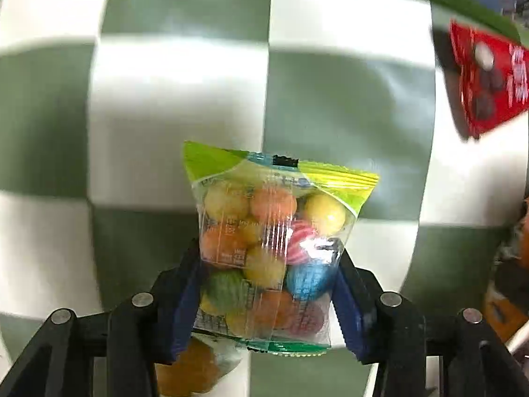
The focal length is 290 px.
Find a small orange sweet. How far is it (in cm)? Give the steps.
Location: (221, 243)
Endpoints: (223, 224), (223, 266)
Apparent span = 266 - 224 = 42 px
Real span: about 1.4 cm
Distance from the camera = focal length * real span / apparent span = 290 * 1.4 / 42 = 9.7 cm
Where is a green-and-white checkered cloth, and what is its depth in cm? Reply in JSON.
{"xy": [53, 80], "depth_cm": 11.8}
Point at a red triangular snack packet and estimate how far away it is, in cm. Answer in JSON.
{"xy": [505, 78], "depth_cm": 12.7}
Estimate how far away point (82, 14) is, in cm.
11.8
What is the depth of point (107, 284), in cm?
12.7
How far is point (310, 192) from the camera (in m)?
0.093
